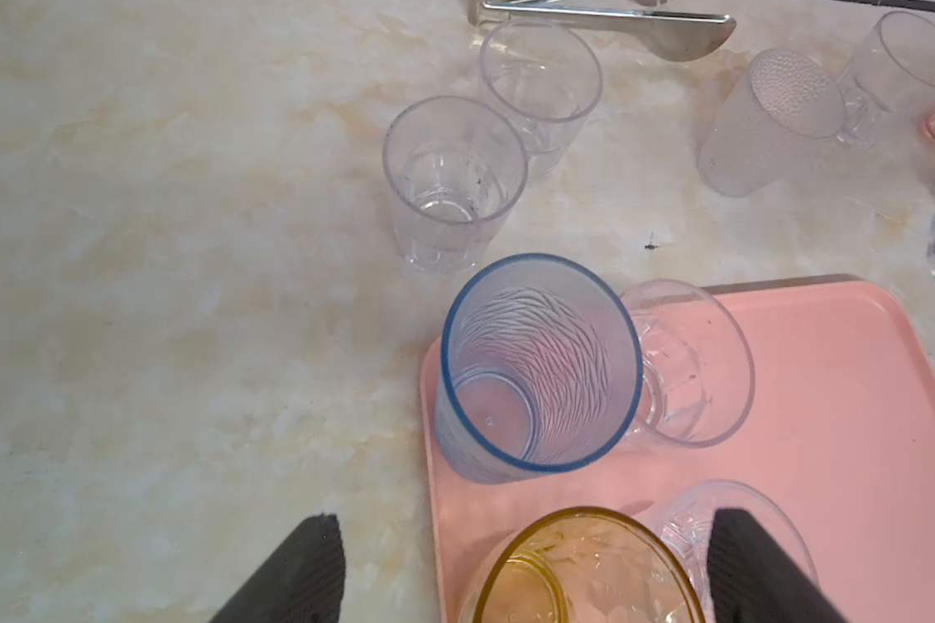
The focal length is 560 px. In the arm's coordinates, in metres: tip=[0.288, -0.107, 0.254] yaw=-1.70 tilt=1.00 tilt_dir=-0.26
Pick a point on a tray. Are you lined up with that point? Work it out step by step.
Tray: at (879, 445)
Spot straight below the gripper: (427, 568)
Error right in the image: about 0.312 m
Error up in the image: about 0.068 m
Image right, in the arm's axes = (cos(yaw), sin(yaw)) = (cos(-1.70), sin(-1.70)) = (-0.129, -0.992)
Image up, in the arm's axes = (-sin(yaw), cos(yaw)) = (0.992, -0.129)
Move = error right * image right + error up * image up = 0.312 * (-0.129, -0.992) + 0.068 * (0.992, -0.129) = (0.027, -0.318) m
Goal = tip + move = (0.288, -0.107) + (0.027, -0.318) = (0.315, -0.425) m
Length of the move = sqrt(0.027^2 + (-0.318)^2) = 0.319 m
Lined up (within 0.02 m)? 0.319 >= 0.02, so no
